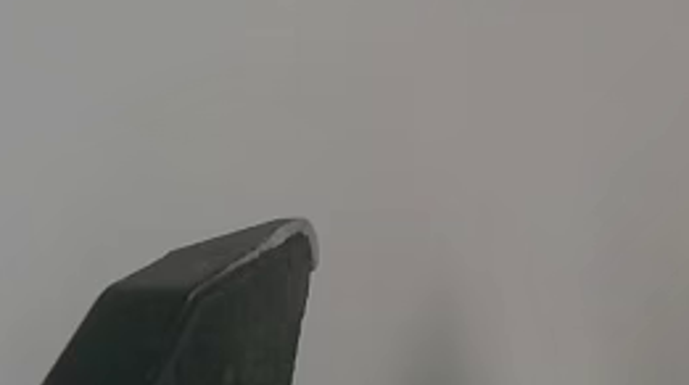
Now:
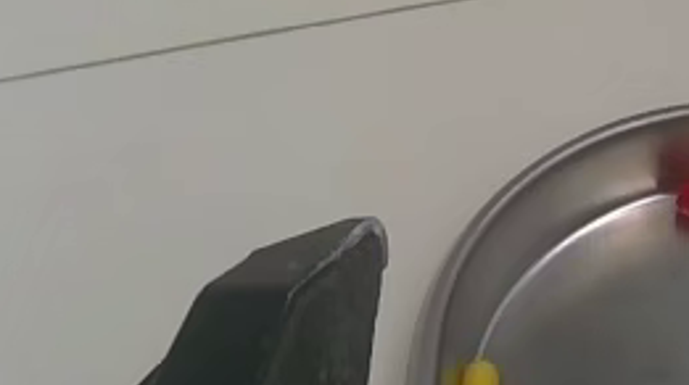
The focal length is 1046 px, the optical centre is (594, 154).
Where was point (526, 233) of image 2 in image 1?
out of view
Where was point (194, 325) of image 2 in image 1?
on the gripper
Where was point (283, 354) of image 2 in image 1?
on the gripper
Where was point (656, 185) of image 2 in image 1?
out of view
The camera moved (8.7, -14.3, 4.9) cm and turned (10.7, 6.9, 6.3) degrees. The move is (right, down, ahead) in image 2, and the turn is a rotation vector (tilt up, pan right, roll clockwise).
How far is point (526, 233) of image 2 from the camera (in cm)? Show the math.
Same point in image 1: out of view, so can't triangulate
Depth by eye ≈ 22.3 cm
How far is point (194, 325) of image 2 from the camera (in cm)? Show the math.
Same point in image 1: it moves with the camera, so can't triangulate
Depth by eye ≈ 7.5 cm
